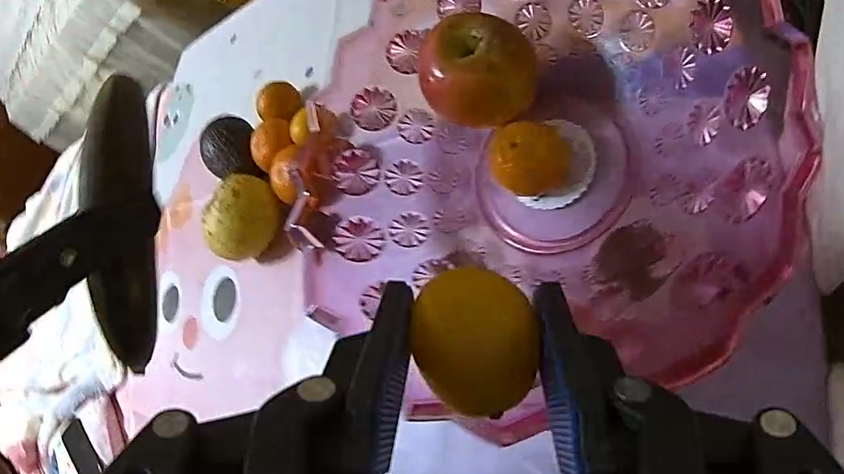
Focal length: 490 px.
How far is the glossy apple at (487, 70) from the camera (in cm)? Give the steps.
Real span ≈ 6.2 cm
Opposite edges: (418, 70), (536, 70)
Span in the image = 536 - 418 = 118 px
Depth = focal length * real span / span in the image = 490 * 6.2 / 118 = 25.7 cm
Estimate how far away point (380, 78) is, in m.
0.301
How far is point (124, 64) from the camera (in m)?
1.502
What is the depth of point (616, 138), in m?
0.261
